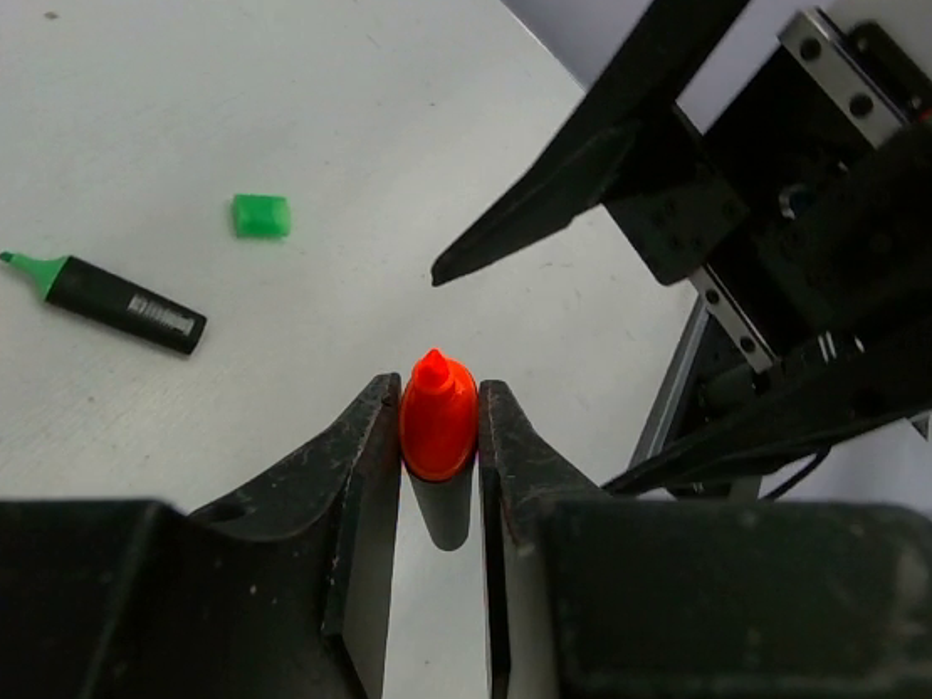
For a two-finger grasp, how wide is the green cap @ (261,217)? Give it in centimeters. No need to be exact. Width-wise, the green cap @ (261,217) comes in at 3cm.
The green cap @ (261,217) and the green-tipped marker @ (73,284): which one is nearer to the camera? Of the green cap @ (261,217) and the green-tipped marker @ (73,284), the camera is closer to the green-tipped marker.
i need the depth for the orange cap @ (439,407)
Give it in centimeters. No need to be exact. The estimated depth of the orange cap @ (439,407) from the camera is 13cm.
